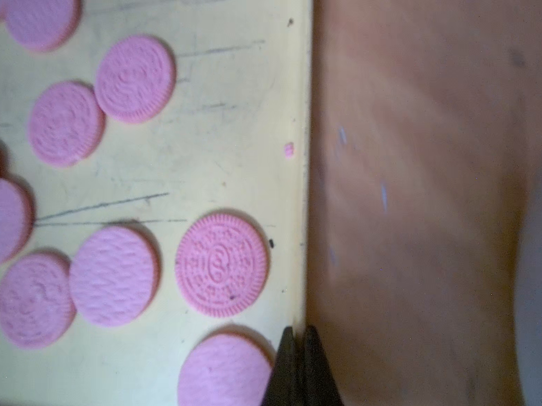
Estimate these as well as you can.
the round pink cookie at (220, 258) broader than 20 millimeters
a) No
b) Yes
b)
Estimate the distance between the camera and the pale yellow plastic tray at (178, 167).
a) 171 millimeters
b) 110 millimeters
b)
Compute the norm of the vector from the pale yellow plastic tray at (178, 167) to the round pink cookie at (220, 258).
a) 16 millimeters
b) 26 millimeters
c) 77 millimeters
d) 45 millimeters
d)
